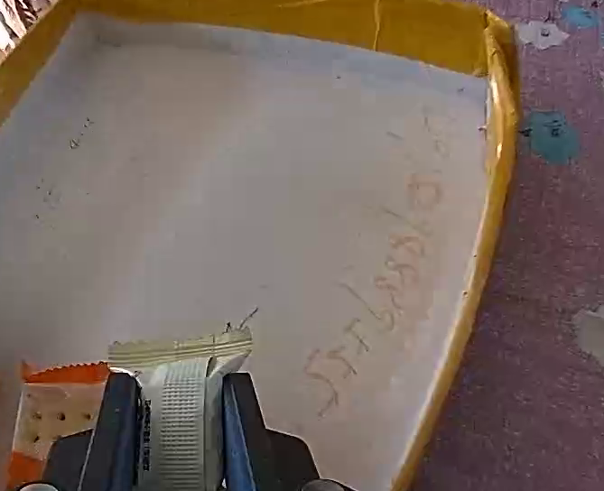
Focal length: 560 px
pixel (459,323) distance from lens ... 5 inches
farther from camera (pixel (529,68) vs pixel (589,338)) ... pixel (529,68)
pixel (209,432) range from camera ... 4 inches
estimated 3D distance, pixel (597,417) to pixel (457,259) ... 3 inches
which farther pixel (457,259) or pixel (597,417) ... pixel (457,259)
